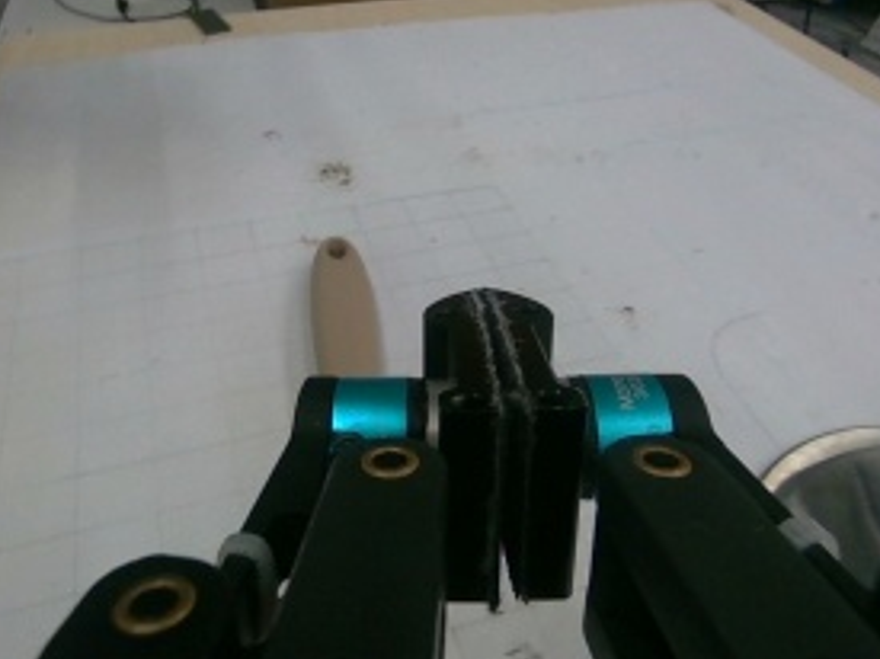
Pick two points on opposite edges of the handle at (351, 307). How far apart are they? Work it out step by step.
True size ≈ 2.3 cm
Endpoints: (312, 307), (376, 307)
Apparent size = 376 − 312 = 64 px
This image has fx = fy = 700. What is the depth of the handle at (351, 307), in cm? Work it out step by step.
Distance from the camera = focal length × true size / apparent size = 700 × 2.3 / 64 = 25.2 cm
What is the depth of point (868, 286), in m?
0.294
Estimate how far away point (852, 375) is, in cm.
25.6
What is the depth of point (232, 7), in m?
1.898
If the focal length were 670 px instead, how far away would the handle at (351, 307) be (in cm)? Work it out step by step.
Distance from the camera = focal length × true size / apparent size = 670 × 2.3 / 64 = 24.1 cm
